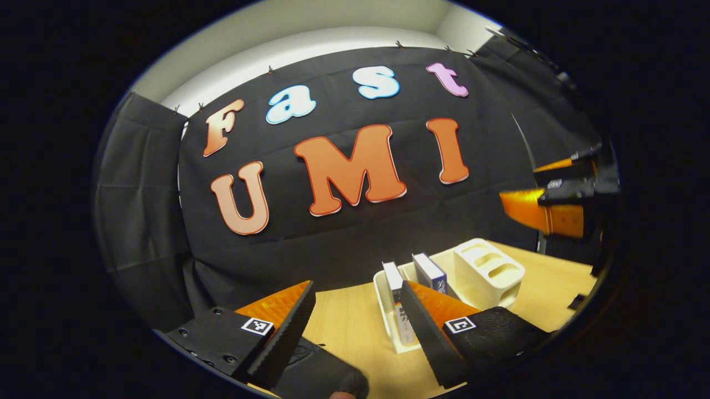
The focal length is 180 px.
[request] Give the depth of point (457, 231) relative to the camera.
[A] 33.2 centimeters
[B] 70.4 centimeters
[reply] [B] 70.4 centimeters
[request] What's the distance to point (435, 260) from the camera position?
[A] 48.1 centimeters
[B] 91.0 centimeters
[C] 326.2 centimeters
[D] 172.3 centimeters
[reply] [A] 48.1 centimeters
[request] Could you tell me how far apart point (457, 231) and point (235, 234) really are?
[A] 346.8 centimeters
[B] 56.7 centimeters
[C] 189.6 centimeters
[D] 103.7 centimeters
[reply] [D] 103.7 centimeters
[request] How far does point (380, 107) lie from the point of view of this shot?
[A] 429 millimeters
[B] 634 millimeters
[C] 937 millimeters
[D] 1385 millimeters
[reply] [B] 634 millimeters
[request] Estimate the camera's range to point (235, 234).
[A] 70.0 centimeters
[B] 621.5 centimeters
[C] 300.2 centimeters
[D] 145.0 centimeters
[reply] [A] 70.0 centimeters
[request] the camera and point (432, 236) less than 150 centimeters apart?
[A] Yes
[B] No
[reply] [A] Yes
